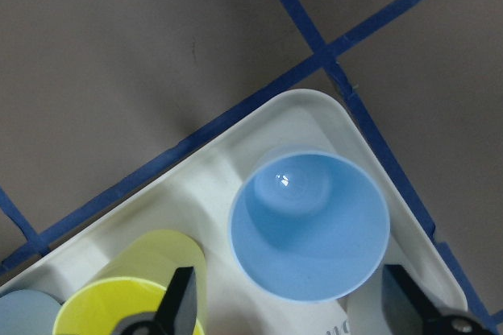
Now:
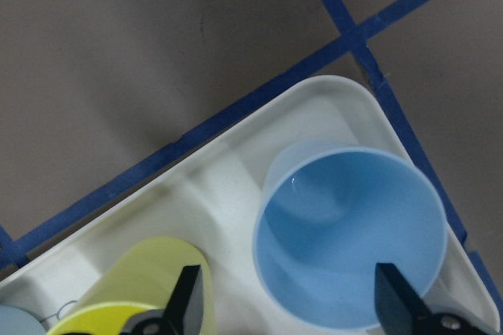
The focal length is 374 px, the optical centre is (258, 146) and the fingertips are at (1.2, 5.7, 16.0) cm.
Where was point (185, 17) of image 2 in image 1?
[179, 42]
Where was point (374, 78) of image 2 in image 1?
[344, 90]
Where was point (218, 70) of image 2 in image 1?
[209, 86]
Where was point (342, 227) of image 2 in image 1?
[315, 219]
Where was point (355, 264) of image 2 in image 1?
[324, 250]
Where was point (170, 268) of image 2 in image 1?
[169, 256]
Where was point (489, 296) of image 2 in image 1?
[456, 282]
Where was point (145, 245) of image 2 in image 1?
[148, 237]
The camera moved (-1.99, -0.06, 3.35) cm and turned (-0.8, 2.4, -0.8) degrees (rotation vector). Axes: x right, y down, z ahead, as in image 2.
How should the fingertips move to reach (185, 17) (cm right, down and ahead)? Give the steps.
In image 1: (179, 42)
Lens distortion: small
Without the rotation = (179, 42) rotated by (0.8, -2.4, 0.8) degrees = (164, 34)
Disparity in x = 164 − 185 = -21 px
Pixels from centre = 164 − 258 = -94 px
Depth = (focal length × move right − pixels from centre × move ahead) ÷ disparity = (374 × (-1.99) − (-94) × 3.35) ÷ (-21) = (-744.26 − (-314.9)) ÷ (-21) = -429.36 ÷ (-21) = 20.4 cm
Right of the camera = (x − centre x) × depth ÷ focal length = (185 − 258) × 20.4 ÷ 374 = -4.0 cm
Down from the camera = (y − centre y) × depth ÷ focal length = (17 − 146) × 20.4 ÷ 374 = -7.0 cm
From the fingertips = (right, down, depth) − fingertips = (-4.0, -7.0, 20.4) − (1.2, 5.7, 16.0) = (-5.2, -12.7, 4.4) cm
Between the fingers? no
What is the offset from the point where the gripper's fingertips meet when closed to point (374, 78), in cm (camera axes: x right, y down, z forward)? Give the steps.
In image 1: (344, 90)
Lens distortion: small
Without the rotation = (344, 90) rotated by (0.8, -2.4, 0.8) degrees = (329, 86)
Disparity in x = 329 − 374 = -45 px
Pixels from centre = 329 − 258 = 71 px
Depth = (focal length × move right − pixels from centre × move ahead) ÷ disparity = (374 × (-1.99) − 71 × 3.35) ÷ (-45) = (-744.26 − 237.85) ÷ (-45) = -982.11 ÷ (-45) = 21.8 cm
Right of the camera = (x − centre x) × depth ÷ focal length = (374 − 258) × 21.8 ÷ 374 = 6.8 cm
Down from the camera = (y − centre y) × depth ÷ focal length = (78 − 146) × 21.8 ÷ 374 = -4.0 cm
From the fingertips = (right, down, depth) − fingertips = (6.8, -4.0, 21.8) − (1.2, 5.7, 16.0) = (5.6, -9.7, 5.8) cm
Between the fingers? no
